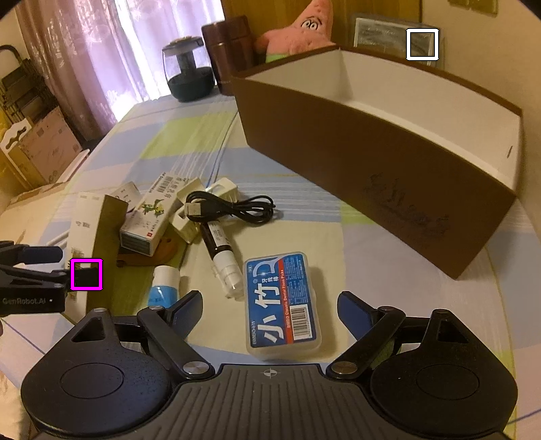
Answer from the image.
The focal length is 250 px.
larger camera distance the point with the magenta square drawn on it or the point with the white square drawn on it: point with the white square drawn on it
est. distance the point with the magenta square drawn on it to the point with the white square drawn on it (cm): 67.9
